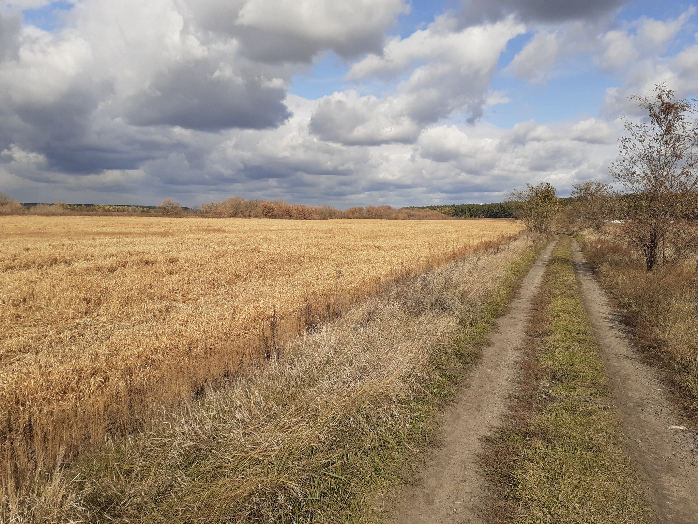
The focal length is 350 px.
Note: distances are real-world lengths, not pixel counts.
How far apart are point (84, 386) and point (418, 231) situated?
183ft

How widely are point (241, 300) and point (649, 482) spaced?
11.4m

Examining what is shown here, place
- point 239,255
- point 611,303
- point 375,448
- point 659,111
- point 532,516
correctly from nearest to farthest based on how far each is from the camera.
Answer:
point 532,516 < point 375,448 < point 611,303 < point 659,111 < point 239,255

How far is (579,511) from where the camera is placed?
3.80m

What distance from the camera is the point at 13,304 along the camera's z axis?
36.3 ft

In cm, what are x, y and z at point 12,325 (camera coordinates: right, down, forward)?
(-919, 174, 954)

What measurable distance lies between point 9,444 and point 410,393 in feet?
18.2

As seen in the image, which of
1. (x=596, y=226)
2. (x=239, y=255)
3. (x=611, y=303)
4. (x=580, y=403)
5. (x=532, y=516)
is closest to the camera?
(x=532, y=516)

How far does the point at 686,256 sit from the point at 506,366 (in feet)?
49.8

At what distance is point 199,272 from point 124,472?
14.8 metres

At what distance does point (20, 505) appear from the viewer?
344cm

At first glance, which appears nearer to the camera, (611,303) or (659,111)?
(611,303)

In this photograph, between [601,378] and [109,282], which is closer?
[601,378]

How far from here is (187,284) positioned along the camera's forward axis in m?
15.3

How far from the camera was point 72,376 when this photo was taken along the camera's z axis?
633 cm

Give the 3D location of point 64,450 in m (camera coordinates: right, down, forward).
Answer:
(-3.47, 2.30, 4.25)

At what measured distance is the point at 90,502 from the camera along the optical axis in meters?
3.61

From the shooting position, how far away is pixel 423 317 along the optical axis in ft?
31.3

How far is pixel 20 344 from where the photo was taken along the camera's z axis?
27.3 feet

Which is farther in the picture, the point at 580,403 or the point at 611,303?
the point at 611,303

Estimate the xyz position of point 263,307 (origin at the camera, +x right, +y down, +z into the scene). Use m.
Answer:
(-2.79, 1.48, 11.41)

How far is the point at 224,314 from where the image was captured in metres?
10.5

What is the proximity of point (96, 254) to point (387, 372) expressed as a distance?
2320cm
